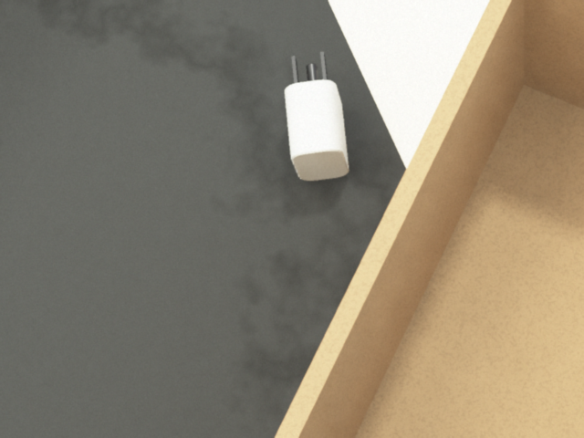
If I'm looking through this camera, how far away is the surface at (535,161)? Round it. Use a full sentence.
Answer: Relative to the camera, the surface at (535,161) sits at a depth of 29 inches.
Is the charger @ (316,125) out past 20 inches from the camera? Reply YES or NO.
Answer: YES
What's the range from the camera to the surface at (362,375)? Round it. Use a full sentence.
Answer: Along the camera's viewing axis, the surface at (362,375) is 26 inches out.
